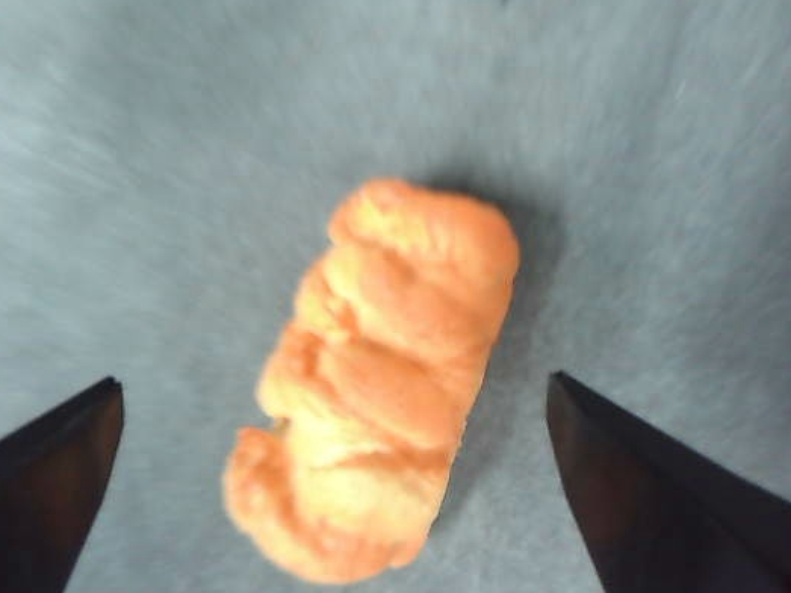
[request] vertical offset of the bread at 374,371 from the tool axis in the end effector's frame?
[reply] 2.5cm down
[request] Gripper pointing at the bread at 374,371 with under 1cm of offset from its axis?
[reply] no
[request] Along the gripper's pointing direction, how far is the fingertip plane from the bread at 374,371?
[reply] about 4.8cm
